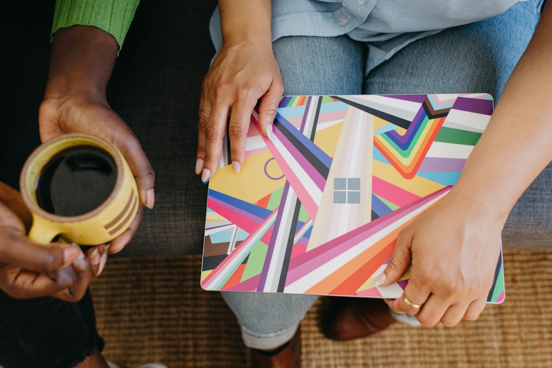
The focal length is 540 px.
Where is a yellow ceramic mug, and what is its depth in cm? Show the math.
Location: (80, 192)
Edge pixels: (22, 169), (136, 212)
Size in pixels = sqrt((136 - 22)^2 + (212 - 169)^2) = 122 px
True size ≈ 10.3 cm
Depth = focal length * true size / size in pixels = 540 * 10.3 / 122 = 45.6 cm
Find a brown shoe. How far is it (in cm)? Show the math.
Location: (355, 318)
Edge pixels: (322, 324), (389, 313)
Size in pixels = sqrt((389 - 322)^2 + (324 - 313)^2) = 68 px
True size ≈ 11.0 cm
Depth = focal length * true size / size in pixels = 540 * 11.0 / 68 = 87.4 cm
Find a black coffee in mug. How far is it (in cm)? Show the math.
Location: (76, 181)
Edge pixels: (38, 203), (113, 159)
Size in pixels = sqrt((113 - 38)^2 + (203 - 159)^2) = 87 px
True size ≈ 7.5 cm
Depth = focal length * true size / size in pixels = 540 * 7.5 / 87 = 46.6 cm
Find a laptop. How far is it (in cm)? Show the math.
Location: (335, 192)
Edge pixels: (203, 263), (492, 106)
Size in pixels = sqrt((492 - 203)^2 + (263 - 106)^2) = 329 px
True size ≈ 37.8 cm
Depth = focal length * true size / size in pixels = 540 * 37.8 / 329 = 62.0 cm
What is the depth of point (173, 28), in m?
0.79
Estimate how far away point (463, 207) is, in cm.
54.4
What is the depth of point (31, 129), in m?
0.69
